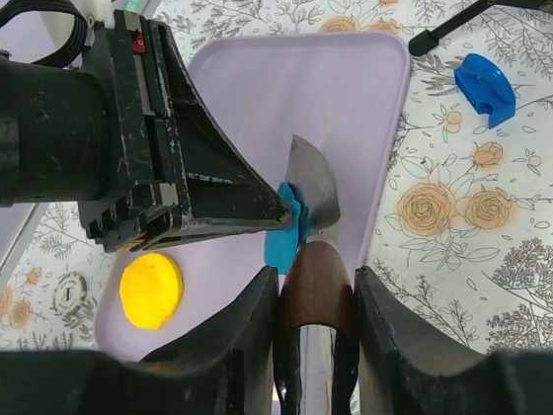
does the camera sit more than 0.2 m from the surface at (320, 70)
Yep
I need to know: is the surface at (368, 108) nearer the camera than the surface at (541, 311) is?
Nope
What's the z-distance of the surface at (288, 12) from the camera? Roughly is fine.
About 0.41 m
